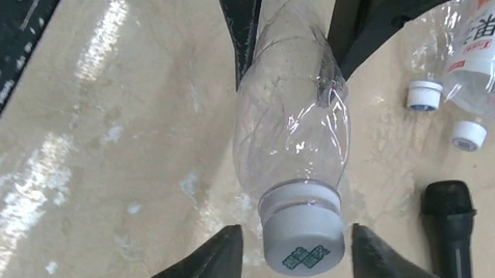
Q: If the items were listed from top to bottom as they appear in the image, would the bottle at column 291, row 143 come after the white cap at column 301, row 213?
a) no
b) yes
A: a
Q: If pixel rows were numbered from the bottom of the photo upward, which of the white cap at column 301, row 213 or the bottle at column 291, row 143 would sit on a higher-numbered row?
a) the bottle
b) the white cap
A: a
